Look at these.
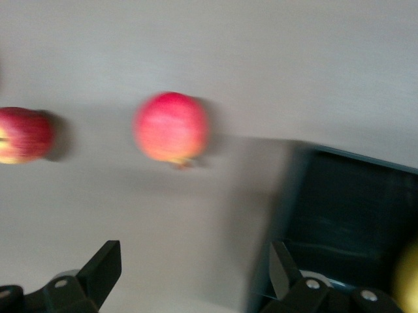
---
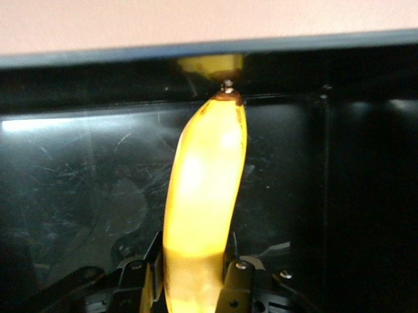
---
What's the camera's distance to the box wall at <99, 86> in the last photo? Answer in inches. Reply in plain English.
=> Its depth is about 4.3 in.
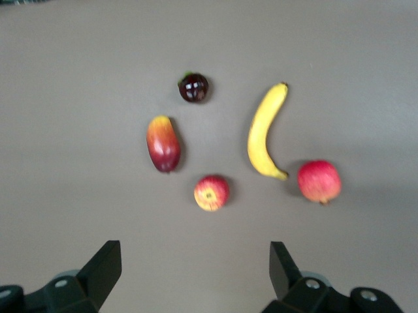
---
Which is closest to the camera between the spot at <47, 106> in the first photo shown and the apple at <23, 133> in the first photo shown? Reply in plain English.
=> The apple at <23, 133> in the first photo shown is closer.
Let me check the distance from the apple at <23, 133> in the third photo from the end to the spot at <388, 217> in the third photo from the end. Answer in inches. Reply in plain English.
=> Best guess: 17.6 in.
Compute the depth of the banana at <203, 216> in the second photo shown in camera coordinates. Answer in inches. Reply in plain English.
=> 4.9 in from the camera.
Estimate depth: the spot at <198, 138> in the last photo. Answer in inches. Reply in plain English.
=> 22.0 in.
